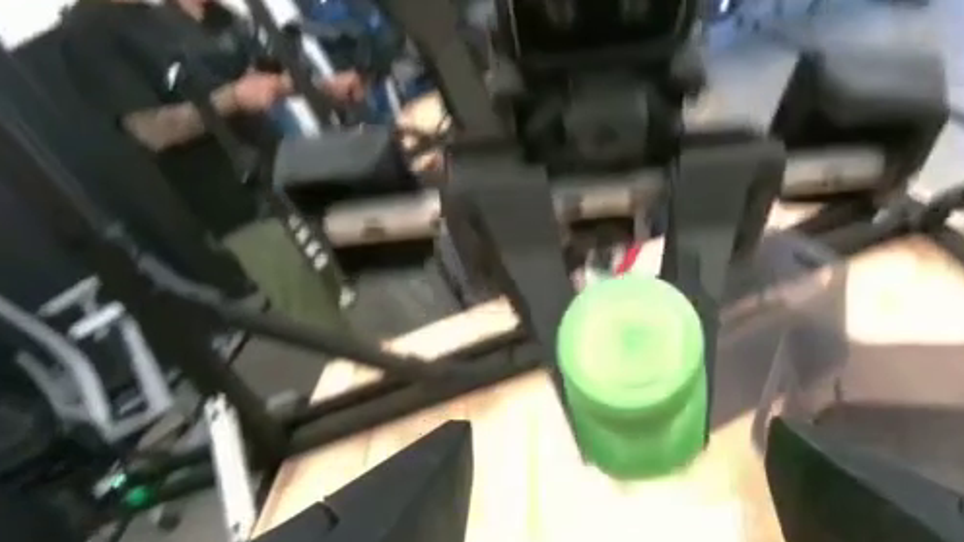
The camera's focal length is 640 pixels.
From the camera, how far is the green bottle near <630, 327>?
92 mm.

I'm curious how wide the green bottle near <630, 327> is.
20 mm.

